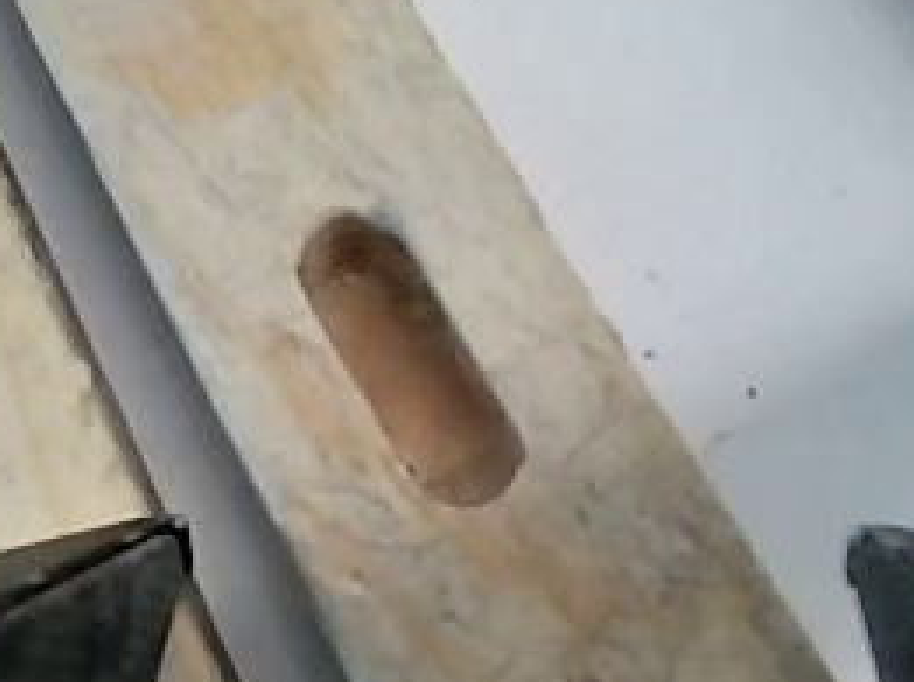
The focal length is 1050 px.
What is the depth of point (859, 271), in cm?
12.2
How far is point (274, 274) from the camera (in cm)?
10.6
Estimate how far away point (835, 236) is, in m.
0.12
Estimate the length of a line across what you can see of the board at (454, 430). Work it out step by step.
Real size ≈ 3.7 cm
Edge pixels: (273, 520), (621, 348)
Size in pixels = √((621 - 273)² + (520 - 348)²) = 388 px
